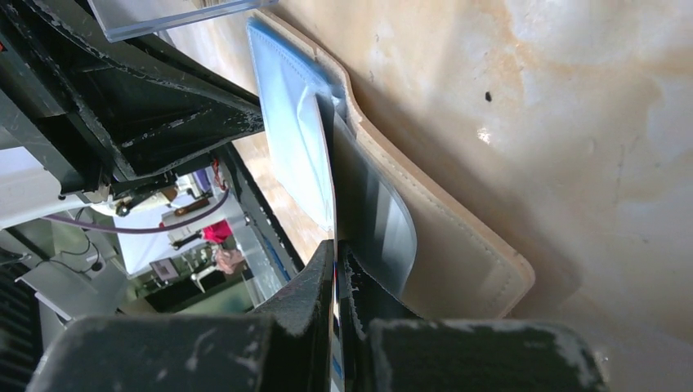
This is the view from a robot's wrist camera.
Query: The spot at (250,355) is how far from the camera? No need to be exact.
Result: approximately 3 cm
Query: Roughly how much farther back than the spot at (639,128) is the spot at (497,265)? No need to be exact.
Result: approximately 3 cm
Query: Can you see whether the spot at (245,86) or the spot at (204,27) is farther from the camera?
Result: the spot at (204,27)
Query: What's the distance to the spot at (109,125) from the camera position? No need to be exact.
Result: approximately 17 cm
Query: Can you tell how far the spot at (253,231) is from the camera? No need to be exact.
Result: approximately 50 cm
